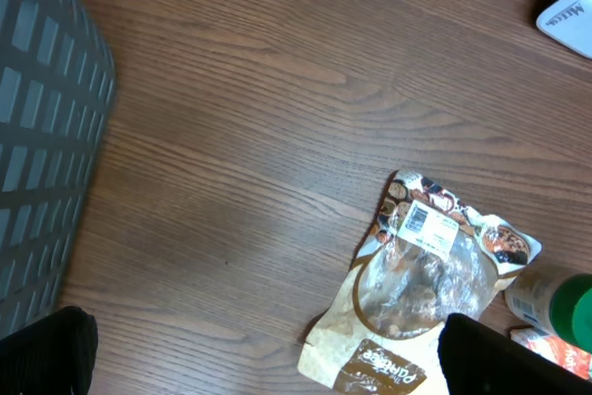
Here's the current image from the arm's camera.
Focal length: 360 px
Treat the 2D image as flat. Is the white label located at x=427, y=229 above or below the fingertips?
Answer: Above
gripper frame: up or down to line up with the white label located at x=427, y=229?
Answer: Down
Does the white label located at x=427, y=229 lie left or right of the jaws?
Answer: Right
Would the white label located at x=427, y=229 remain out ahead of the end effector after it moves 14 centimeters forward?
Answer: Yep
